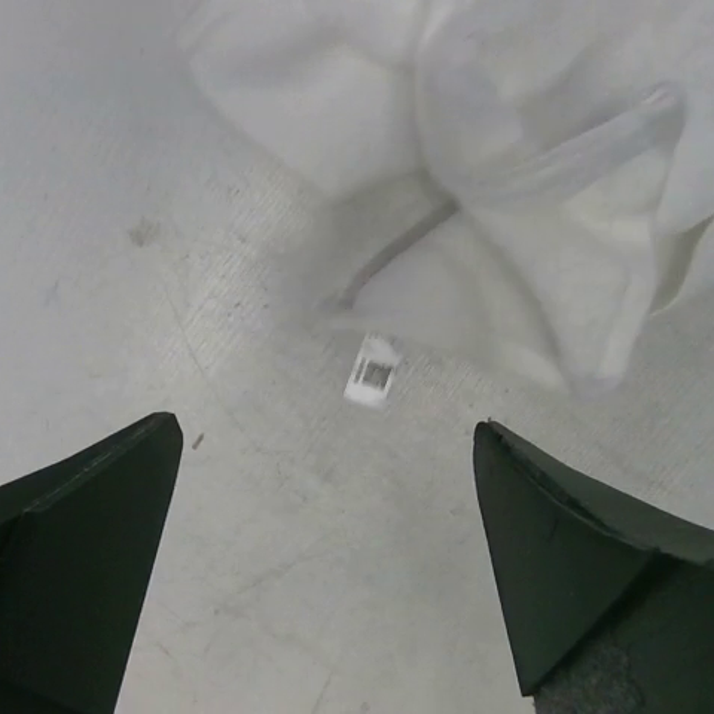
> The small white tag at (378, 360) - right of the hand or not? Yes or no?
yes
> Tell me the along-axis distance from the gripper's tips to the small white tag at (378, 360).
approximately 14.7 cm
